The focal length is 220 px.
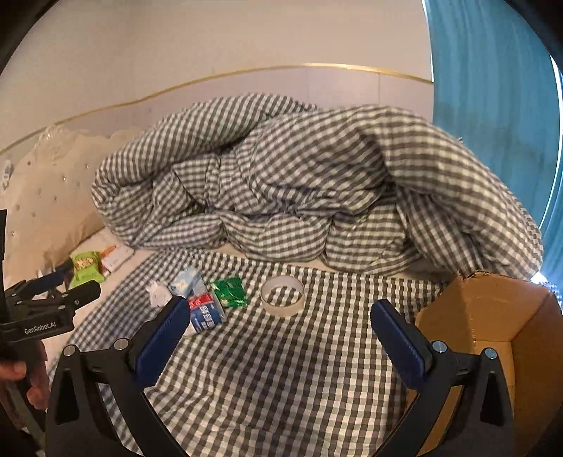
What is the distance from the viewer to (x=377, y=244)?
407mm

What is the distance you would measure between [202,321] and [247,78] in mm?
1278

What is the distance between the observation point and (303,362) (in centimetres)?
29.4

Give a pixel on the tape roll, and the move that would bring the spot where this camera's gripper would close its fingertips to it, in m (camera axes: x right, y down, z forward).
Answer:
(282,294), offset (0.001, 0.080, 0.292)

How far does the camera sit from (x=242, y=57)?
37.45 inches

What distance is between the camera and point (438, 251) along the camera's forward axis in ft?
0.977

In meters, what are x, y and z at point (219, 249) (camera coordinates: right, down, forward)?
(-0.167, 0.036, 0.569)

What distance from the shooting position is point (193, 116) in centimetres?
41.6

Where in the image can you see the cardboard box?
(493, 316)

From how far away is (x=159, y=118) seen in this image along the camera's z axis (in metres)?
1.265

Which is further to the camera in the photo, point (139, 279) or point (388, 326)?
point (139, 279)

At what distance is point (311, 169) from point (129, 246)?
0.568 meters

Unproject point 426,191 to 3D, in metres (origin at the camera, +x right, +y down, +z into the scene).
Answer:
(0.231, -0.071, 0.287)

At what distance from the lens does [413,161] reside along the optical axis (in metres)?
0.275

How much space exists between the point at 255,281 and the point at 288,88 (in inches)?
42.84

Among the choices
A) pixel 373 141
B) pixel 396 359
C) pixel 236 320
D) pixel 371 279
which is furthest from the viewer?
pixel 371 279

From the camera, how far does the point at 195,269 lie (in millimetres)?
453

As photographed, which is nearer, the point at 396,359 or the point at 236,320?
the point at 396,359

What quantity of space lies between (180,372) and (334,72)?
134.9 centimetres
